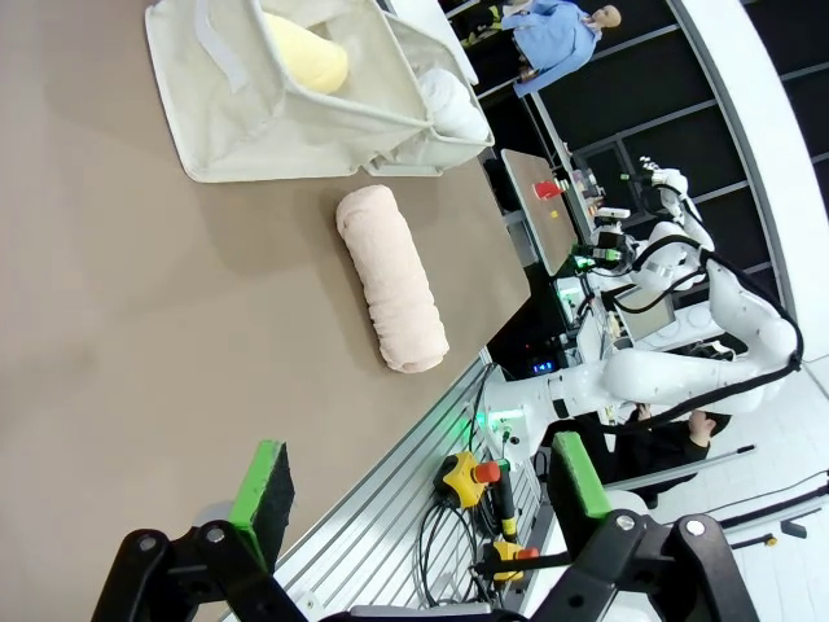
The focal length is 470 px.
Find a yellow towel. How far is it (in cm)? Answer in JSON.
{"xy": [315, 58], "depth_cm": 47.5}
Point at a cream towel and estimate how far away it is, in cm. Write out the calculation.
Position in the image: (372, 227)
Opposite edges: (360, 189), (422, 369)
Span in the image = sqrt((422 - 360)^2 + (369 - 189)^2) = 190 px
True span: about 21.3 cm
Distance from the camera = focal length * true span / span in the image = 470 * 21.3 / 190 = 52.7 cm
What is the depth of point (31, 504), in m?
0.192
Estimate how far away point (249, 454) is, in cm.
34.7
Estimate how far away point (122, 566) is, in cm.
7.9
